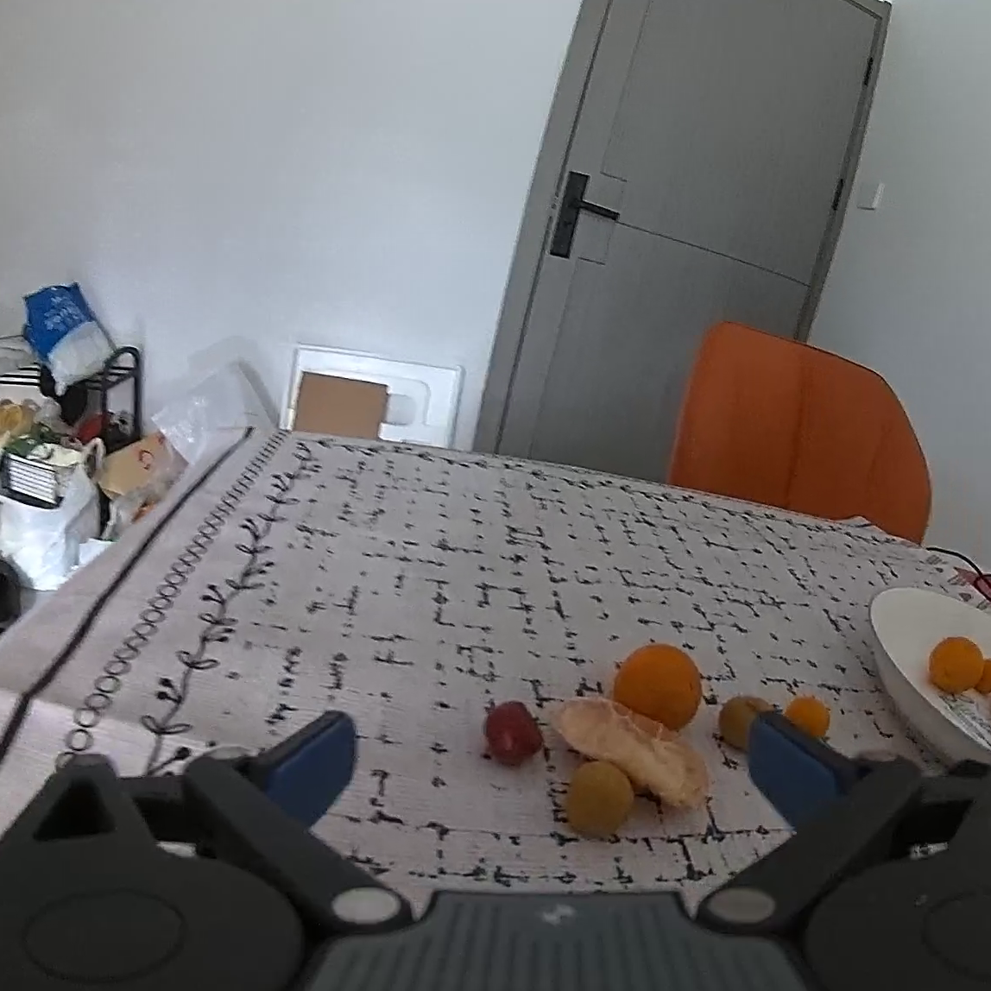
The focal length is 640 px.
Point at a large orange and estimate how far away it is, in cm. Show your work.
Location: (658, 685)
Edges: (618, 666), (701, 701)
Size in pixels = √((701 − 618)² + (701 − 666)²) = 90 px
Real size ≈ 4.1 cm
Distance = focal length × real size ÷ size in pixels = 640 × 4.1 ÷ 90 = 29.2 cm
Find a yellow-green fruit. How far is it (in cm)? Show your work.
Location: (602, 798)
Edges: (567, 794), (634, 806)
Size in pixels = √((634 − 567)² + (806 − 794)²) = 68 px
Real size ≈ 2.5 cm
Distance = focal length × real size ÷ size in pixels = 640 × 2.5 ÷ 68 = 23.5 cm
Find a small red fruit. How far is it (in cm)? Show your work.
Location: (513, 733)
Edges: (511, 701), (514, 766)
Size in pixels = √((514 − 511)² + (766 − 701)²) = 65 px
Real size ≈ 2.6 cm
Distance = focal length × real size ÷ size in pixels = 640 × 2.6 ÷ 65 = 25.6 cm
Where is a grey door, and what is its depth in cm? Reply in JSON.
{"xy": [701, 206], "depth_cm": 154.0}
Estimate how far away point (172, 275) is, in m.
1.410
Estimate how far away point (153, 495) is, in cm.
144.5
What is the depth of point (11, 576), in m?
1.166
